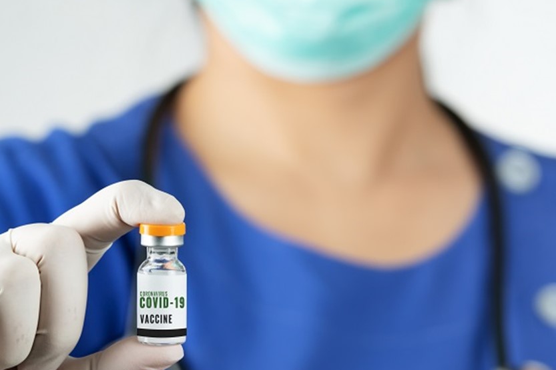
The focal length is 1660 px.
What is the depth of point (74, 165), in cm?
74.3
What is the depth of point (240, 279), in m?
0.76
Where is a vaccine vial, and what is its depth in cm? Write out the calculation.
Location: (161, 287)
Opposite edges: (161, 225), (161, 344)
Span in pixels = 344 - 225 = 119 px
Real span ≈ 3.8 cm
Distance from the camera = focal length * real span / span in pixels = 1660 * 3.8 / 119 = 53.0 cm
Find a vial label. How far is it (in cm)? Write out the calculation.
Location: (161, 305)
Opposite edges: (161, 275), (161, 337)
Span in pixels = 337 - 275 = 62 px
Real span ≈ 2.0 cm
Distance from the camera = focal length * real span / span in pixels = 1660 * 2.0 / 62 = 53.5 cm
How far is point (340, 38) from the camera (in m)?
0.79
